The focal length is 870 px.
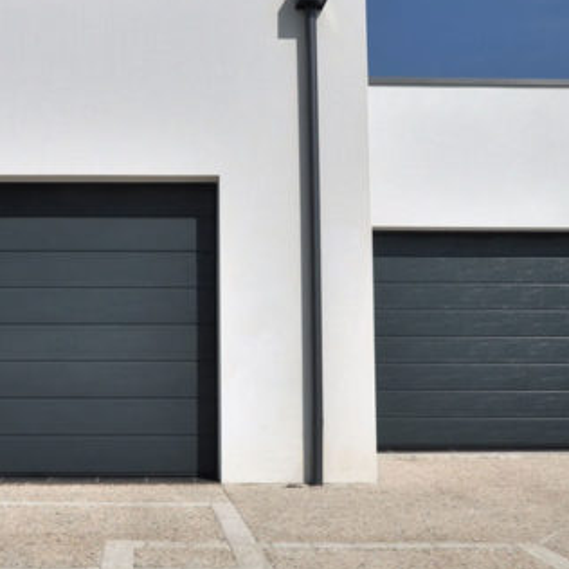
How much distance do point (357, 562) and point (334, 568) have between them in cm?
17

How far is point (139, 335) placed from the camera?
6885 millimetres

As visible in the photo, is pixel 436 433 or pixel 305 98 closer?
pixel 305 98

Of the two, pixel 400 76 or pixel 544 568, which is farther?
pixel 400 76

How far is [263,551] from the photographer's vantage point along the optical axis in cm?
455

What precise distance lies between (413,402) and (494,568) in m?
4.39

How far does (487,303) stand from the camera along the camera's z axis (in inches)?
352

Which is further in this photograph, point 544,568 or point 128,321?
point 128,321

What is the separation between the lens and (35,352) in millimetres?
6776

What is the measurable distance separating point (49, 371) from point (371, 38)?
3775 millimetres

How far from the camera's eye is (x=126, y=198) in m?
7.01

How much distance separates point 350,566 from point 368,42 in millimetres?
4310

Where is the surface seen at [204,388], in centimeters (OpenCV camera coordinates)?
(-64, 82, 690)

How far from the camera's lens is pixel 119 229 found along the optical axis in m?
6.97

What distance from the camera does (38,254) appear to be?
6.89m

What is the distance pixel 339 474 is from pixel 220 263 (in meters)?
1.84

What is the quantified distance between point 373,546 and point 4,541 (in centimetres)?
198

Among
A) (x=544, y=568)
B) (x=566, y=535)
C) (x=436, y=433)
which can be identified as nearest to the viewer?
(x=544, y=568)

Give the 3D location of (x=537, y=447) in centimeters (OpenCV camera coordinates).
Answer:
(245, 159, 888)

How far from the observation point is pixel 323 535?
4.99 metres

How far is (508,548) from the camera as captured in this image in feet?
15.7

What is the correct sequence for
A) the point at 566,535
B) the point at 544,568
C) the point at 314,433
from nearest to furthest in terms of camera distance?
the point at 544,568 < the point at 566,535 < the point at 314,433

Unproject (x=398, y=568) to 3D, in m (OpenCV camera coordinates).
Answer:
(0.54, 1.36, 4.29)
